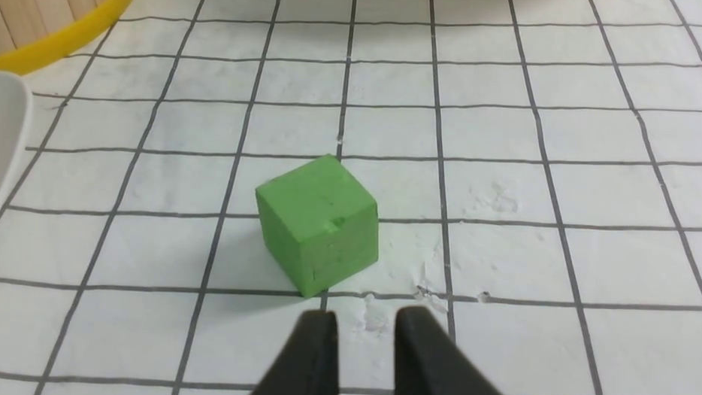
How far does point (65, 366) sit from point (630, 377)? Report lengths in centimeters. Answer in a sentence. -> distance from point (630, 377) to point (65, 366) is roughly 19.7 centimeters
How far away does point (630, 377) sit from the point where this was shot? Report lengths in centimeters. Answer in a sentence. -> The depth of point (630, 377) is 23.7 centimeters.
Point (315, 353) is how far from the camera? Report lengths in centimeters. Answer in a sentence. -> The distance between the lens and point (315, 353) is 9.7 centimeters.
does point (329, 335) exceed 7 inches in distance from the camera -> no
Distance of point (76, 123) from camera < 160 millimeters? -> no
